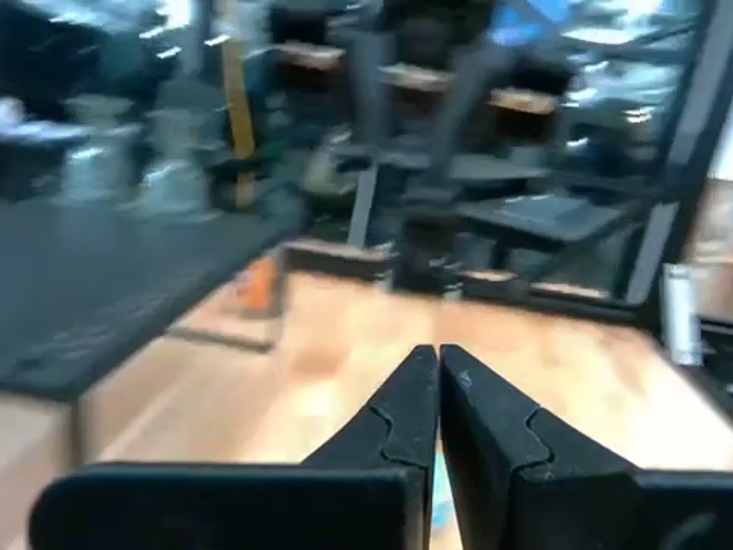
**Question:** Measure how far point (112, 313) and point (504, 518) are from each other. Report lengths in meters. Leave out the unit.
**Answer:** 0.249

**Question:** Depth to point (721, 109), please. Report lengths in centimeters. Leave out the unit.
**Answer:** 61.6

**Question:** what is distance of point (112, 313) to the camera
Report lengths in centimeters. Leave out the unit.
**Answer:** 26.0

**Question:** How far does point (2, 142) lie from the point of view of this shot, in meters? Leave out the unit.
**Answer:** 2.148

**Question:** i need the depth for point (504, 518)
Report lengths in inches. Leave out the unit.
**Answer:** 2.4

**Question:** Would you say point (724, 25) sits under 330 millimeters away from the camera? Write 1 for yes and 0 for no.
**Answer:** 0

